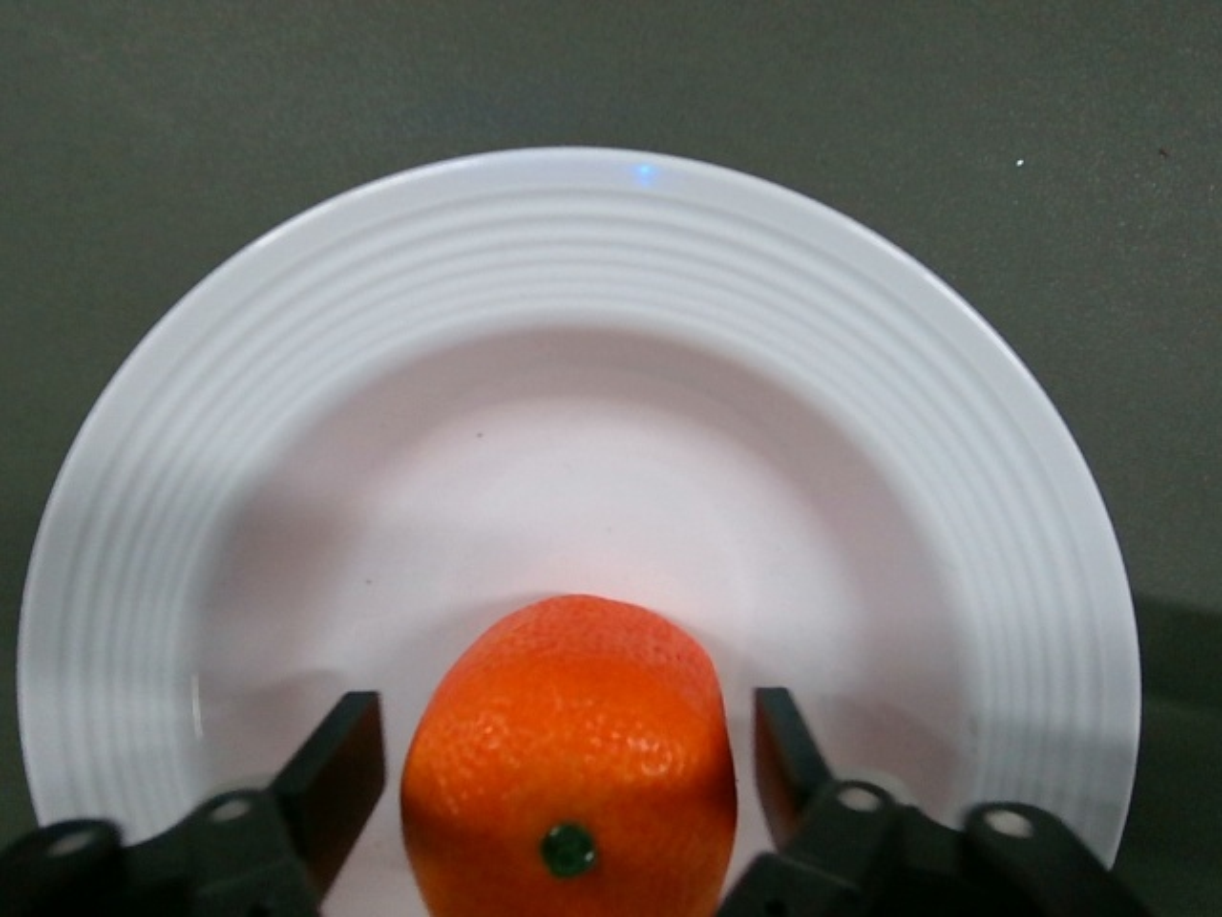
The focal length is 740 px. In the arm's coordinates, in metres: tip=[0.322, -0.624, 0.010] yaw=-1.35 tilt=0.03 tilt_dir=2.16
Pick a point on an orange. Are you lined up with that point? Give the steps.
Orange: at (566, 791)
Going straight down, the gripper lands at: (570, 746)
Gap right in the picture ≈ 0.004 m
Gap up in the picture ≈ 0.013 m (measured parallel to the ground, though from here the point appears below the landing spot)
Picture right, in the arm's axes = (cos(yaw), sin(yaw)) = (cos(-1.35), sin(-1.35)) = (0.219, -0.976)
Picture up, in the arm's axes = (-sin(yaw), cos(yaw)) = (0.976, 0.219)
Move = gap right · picture right + gap up · picture up = 0.004 · (0.219, -0.976) + 0.013 · (0.976, 0.219) = (0.014, -0.001) m
New position = tip + move = (0.322, -0.624) + (0.014, -0.001) = (0.336, -0.625) m
Length of the move = √(0.014² + (-0.001)²) = 0.014 m
Lined up (within 0.02 m)? 0.014 < 0.02, so yes
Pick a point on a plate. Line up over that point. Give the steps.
Plate: at (503, 381)
Going straight down, the gripper lands at: (570, 746)
Gap right in the picture ≈ -0.012 m
Gap up in the picture ≈ 0.081 m
Picture right, in the arm's axes = (cos(yaw), sin(yaw)) = (cos(-1.35), sin(-1.35)) = (0.219, -0.976)
Picture up, in the arm's axes = (-sin(yaw), cos(yaw)) = (0.976, 0.219)
Move = gap right · picture right + gap up · picture up = -0.012 · (0.219, -0.976) + 0.081 · (0.976, 0.219) = (0.076, 0.029) m
New position = tip + move = (0.322, -0.624) + (0.076, 0.029) = (0.398, -0.595) m
Length of the move = √(0.076² + 0.029²) = 0.081 m
Lined up before moving (within 0.02 m)? 0.081 ≥ 0.02, so no
